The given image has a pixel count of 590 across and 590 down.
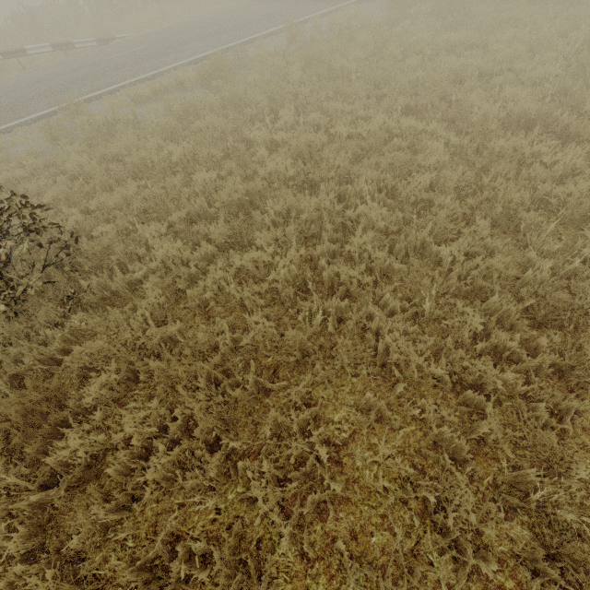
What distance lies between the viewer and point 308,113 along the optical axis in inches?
270

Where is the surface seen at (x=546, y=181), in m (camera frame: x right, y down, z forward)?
(3.70, -1.68, 4.35)

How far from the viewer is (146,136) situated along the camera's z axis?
25.1ft

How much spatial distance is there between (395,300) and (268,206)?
7.76 ft

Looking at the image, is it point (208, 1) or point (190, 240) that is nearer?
point (190, 240)

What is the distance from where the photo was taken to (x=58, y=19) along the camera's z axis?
57.0 ft

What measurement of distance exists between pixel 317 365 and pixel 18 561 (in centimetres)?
319

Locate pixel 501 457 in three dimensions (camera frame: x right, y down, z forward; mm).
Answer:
(1743, 1370, 2484)

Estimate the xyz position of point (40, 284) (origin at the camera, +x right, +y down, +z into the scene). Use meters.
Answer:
(-2.99, -0.12, 3.46)

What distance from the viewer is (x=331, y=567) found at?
7.84 ft

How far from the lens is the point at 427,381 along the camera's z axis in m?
2.91

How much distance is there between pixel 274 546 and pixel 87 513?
1.69m

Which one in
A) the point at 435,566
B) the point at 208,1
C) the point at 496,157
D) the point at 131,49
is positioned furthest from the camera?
the point at 208,1

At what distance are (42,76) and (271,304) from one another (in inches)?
610

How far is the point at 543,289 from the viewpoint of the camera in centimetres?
342

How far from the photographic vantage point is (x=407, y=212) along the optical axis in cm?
442

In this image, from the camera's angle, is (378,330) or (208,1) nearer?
(378,330)

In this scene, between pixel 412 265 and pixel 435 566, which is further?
pixel 412 265

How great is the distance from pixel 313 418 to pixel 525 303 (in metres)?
2.62

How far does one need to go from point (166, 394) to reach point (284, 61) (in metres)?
9.51

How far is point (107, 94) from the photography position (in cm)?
998

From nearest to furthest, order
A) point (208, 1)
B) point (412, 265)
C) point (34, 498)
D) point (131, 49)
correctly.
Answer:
point (34, 498)
point (412, 265)
point (131, 49)
point (208, 1)

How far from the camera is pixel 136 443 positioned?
2750 millimetres
